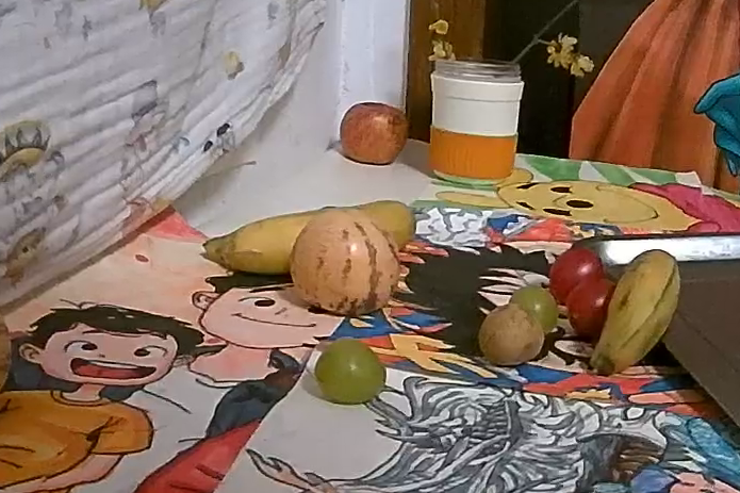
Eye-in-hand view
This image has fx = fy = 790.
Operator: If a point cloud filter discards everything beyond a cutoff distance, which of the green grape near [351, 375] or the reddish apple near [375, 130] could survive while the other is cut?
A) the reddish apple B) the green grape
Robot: B
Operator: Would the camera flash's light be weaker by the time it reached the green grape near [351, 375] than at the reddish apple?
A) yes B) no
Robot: B
